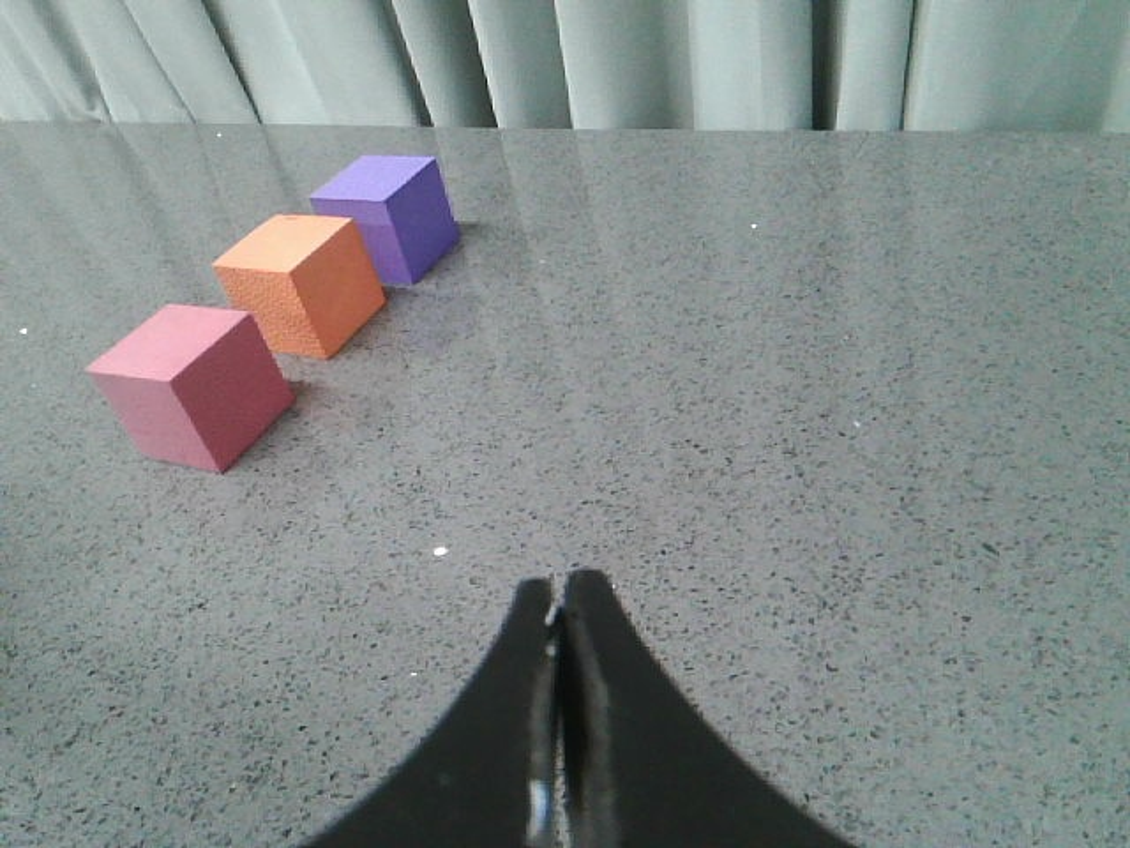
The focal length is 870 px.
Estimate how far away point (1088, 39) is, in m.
0.529
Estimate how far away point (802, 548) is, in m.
0.333
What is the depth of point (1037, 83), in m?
0.553
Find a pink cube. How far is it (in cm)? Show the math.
Location: (195, 387)
Opposite edges: (152, 317), (241, 453)
Apparent span = sqrt((241 - 152)^2 + (453 - 317)^2) = 163 px
Real span: about 8.5 cm
Depth = focal length * real span / apparent span = 870 * 8.5 / 163 = 45.4 cm
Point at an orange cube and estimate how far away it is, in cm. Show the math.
Location: (301, 272)
Opposite edges: (260, 225), (352, 335)
Apparent span = sqrt((352 - 260)^2 + (335 - 225)^2) = 143 px
Real span: about 8.5 cm
Depth = focal length * real span / apparent span = 870 * 8.5 / 143 = 51.7 cm
